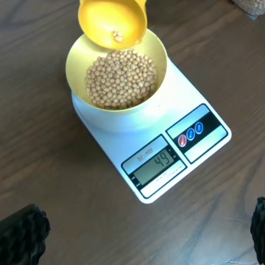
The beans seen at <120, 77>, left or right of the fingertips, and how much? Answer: Left 3.7 centimeters
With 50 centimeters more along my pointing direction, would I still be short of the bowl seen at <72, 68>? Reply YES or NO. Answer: NO
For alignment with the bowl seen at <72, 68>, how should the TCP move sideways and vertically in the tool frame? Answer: Left 9.2 centimeters and up 1.6 centimeters
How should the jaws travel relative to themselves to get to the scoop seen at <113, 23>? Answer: Left 3.8 centimeters, up 6.5 centimeters and forward 20.3 centimeters
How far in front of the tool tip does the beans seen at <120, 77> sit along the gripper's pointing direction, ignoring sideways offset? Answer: 23.6 centimeters
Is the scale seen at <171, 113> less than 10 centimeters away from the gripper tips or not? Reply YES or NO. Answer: NO
